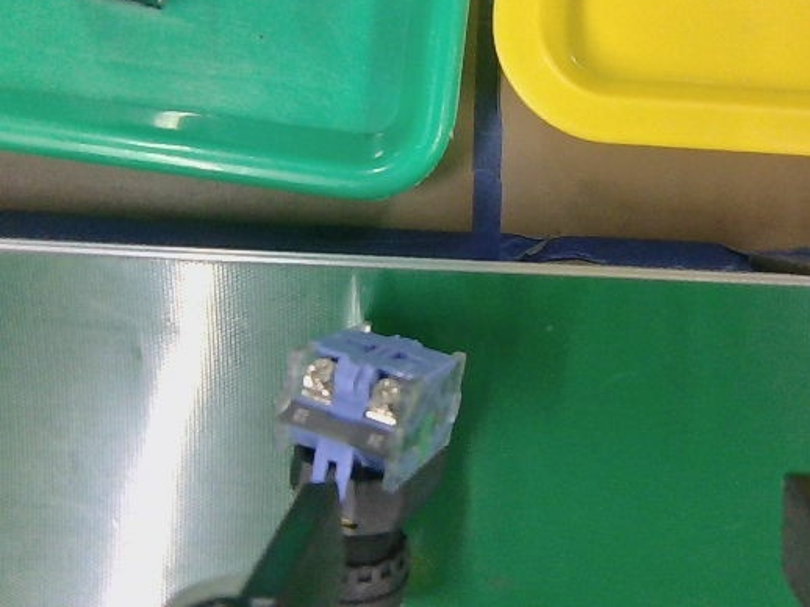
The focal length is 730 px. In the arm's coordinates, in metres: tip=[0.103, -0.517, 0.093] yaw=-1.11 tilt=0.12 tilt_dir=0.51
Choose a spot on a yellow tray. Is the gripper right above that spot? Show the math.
Yellow tray: pixel (735, 3)
Going straight down, the gripper lands at: (550, 454)
Gap right in the picture ≈ 0.068 m
Gap up in the picture ≈ 0.133 m
Picture right, in the arm's axes = (cos(yaw), sin(yaw)) = (cos(-1.11), sin(-1.11)) = (0.445, -0.896)
Picture up, in the arm's axes = (-sin(yaw), cos(yaw)) = (0.896, 0.445)
Move = gap right × picture right + gap up × picture up = 0.068 × (0.445, -0.896) + 0.133 × (0.896, 0.445) = (0.149, -0.002) m
New position = tip + move = (0.103, -0.517) + (0.149, -0.002) = (0.252, -0.519) m
Distance to move = √(0.149² + (-0.002)²) = 0.149 m
Lined up (within 0.02 m)? 0.149 ≥ 0.02, so no
